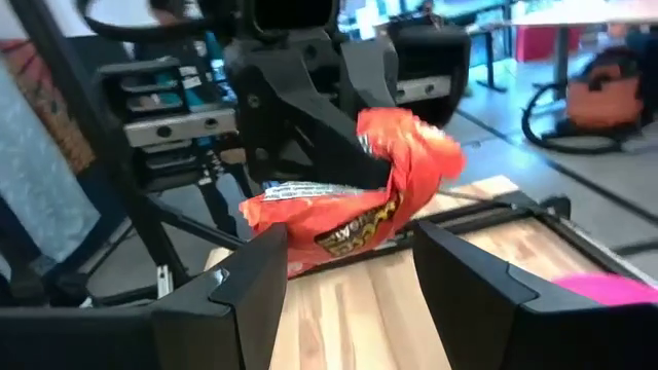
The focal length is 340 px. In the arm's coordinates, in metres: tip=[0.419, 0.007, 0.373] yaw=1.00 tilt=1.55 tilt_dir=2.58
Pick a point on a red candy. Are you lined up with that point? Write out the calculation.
Red candy: pixel (354, 210)
Spot straight below the gripper: below the picture
Offset right in the picture: about 0.001 m
Offset up in the picture: about -0.001 m
Picture right, in the arm's axes = (cos(yaw), sin(yaw)) = (cos(1.00), sin(1.00)) = (0.540, 0.841)
Picture up, in the arm's axes = (-sin(yaw), cos(yaw)) = (-0.841, 0.540)
Move = offset right * picture right + offset up * picture up = 0.001 * (0.540, 0.841) + (-0.001) * (-0.841, 0.540) = (0.001, 0.000) m
New position = tip + move = (0.419, 0.007) + (0.001, 0.000) = (0.420, 0.007) m
Distance to move = sqrt(0.001^2 + 0.000^2) = 0.001 m
Lined up (within 0.02 m)? 0.001 < 0.02, so yes
